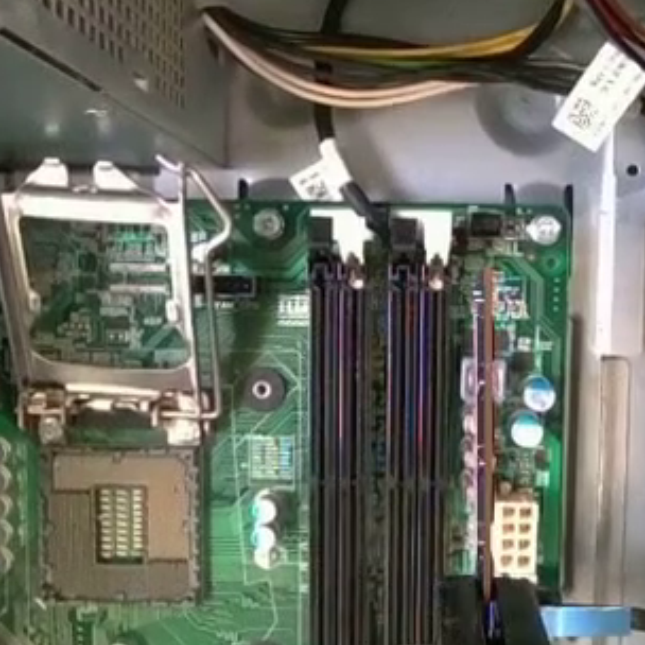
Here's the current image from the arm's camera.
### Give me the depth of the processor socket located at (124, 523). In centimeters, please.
Around 22cm.

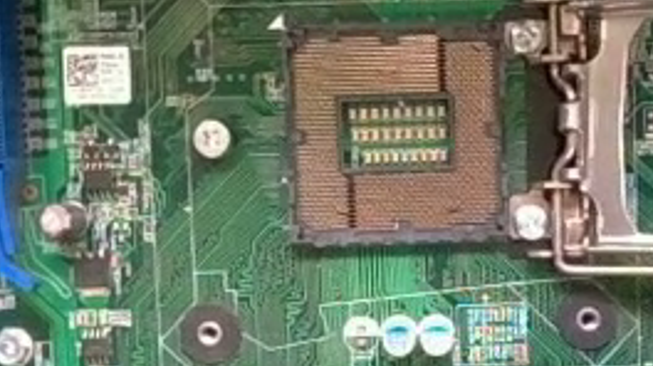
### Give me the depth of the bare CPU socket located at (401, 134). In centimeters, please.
Around 19cm.

